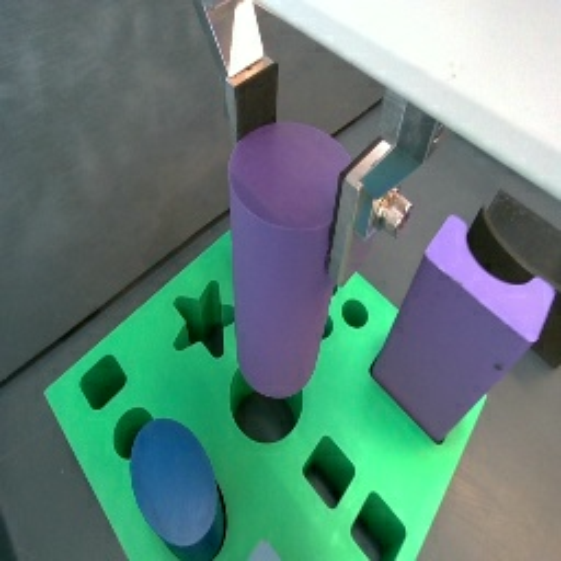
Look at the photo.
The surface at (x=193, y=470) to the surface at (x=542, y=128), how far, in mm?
166 millimeters

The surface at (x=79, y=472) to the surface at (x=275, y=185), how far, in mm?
238 millimeters

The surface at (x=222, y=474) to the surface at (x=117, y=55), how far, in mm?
301 millimeters

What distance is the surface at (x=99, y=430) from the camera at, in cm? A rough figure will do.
23 centimeters

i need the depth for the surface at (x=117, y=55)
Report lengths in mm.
326 millimeters

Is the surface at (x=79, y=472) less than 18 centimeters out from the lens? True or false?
false

